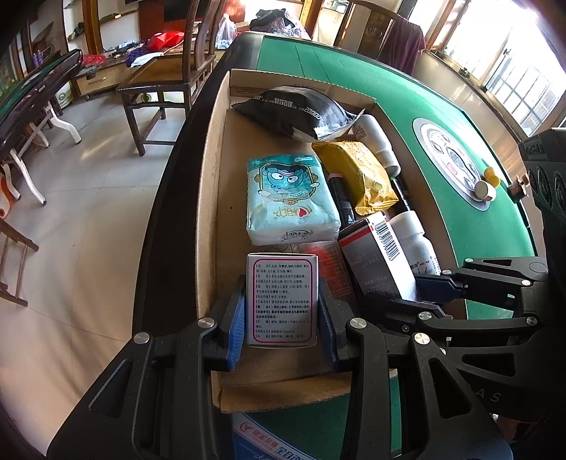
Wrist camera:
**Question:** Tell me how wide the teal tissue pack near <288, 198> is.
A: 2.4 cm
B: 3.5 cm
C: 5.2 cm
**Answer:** C

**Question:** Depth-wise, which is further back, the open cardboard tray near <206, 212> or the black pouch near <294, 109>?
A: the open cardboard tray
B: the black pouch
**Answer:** B

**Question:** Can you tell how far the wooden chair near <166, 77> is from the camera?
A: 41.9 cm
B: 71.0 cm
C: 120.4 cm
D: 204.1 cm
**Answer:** B

